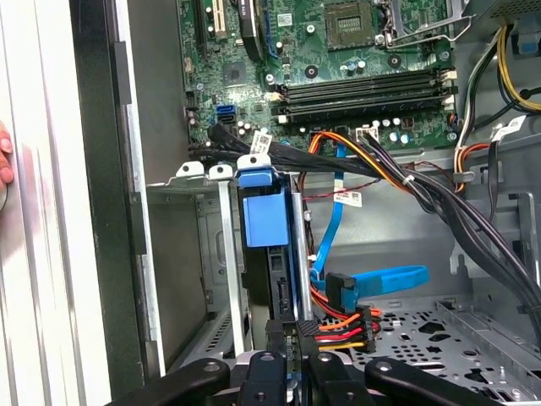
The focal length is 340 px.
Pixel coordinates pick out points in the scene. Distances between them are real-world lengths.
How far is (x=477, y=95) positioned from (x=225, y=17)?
0.241m

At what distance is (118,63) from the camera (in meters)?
0.168

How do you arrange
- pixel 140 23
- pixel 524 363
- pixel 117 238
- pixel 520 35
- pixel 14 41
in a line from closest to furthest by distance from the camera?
pixel 117 238 < pixel 524 363 < pixel 140 23 < pixel 520 35 < pixel 14 41

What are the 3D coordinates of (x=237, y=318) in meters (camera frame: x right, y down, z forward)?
(-0.017, 0.060, 0.181)

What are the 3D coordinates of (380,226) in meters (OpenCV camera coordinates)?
(0.109, 0.019, 0.325)

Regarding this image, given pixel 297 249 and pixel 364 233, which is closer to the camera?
pixel 297 249

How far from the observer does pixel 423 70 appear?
0.962ft

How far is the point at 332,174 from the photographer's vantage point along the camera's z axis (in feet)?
1.068

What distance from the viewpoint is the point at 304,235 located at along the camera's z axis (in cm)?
18.5

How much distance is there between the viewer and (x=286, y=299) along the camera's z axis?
0.180 metres

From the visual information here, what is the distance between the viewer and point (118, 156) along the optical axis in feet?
0.538

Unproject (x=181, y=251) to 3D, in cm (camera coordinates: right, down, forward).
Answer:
(-7.2, 3.7, 27.6)

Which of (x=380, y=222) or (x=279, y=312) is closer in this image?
(x=279, y=312)

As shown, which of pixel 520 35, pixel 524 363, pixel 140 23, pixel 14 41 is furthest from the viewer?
pixel 14 41

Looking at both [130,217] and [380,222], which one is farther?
[380,222]

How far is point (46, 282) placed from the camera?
0.360 m

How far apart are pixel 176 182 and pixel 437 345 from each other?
0.215 metres

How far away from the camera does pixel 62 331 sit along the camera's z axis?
1.178 feet

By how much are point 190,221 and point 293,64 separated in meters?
0.174

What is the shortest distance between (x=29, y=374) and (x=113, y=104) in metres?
0.359

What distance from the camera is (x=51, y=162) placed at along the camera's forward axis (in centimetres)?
35.6

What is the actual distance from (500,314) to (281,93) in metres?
0.256
